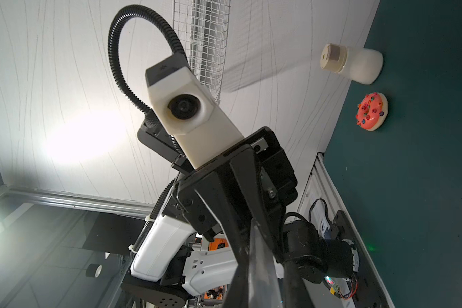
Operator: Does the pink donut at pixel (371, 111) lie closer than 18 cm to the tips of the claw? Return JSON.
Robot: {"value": false}
